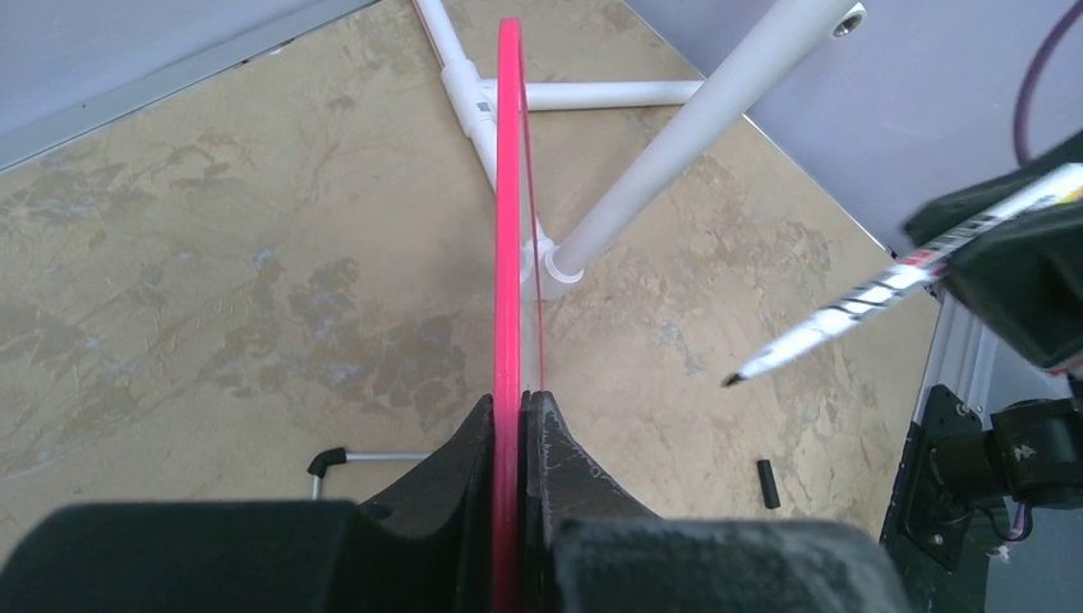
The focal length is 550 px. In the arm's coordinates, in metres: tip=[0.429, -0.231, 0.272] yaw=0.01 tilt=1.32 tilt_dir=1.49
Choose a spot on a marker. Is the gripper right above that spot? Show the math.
Marker: at (918, 268)
Where the gripper would land: (401, 508)
Offset right in the picture ≈ 0.112 m
Offset up in the picture ≈ 0.041 m
Picture right, in the arm's axes = (cos(yaw), sin(yaw)) = (cos(0.01), sin(0.01)) = (1.000, 0.010)
Picture up, in the arm's axes = (-sin(yaw), cos(yaw)) = (-0.010, 1.000)
Move = offset right × picture right + offset up × picture up = 0.112 × (1.000, 0.010) + 0.041 × (-0.010, 1.000) = (0.112, 0.042) m
Goal = tip + move = (0.429, -0.231) + (0.112, 0.042) = (0.541, -0.189) m
Distance to move = √(0.112² + 0.042²) = 0.120 m
Lined up (within 0.02 m)? 0.120 ≥ 0.02, so no
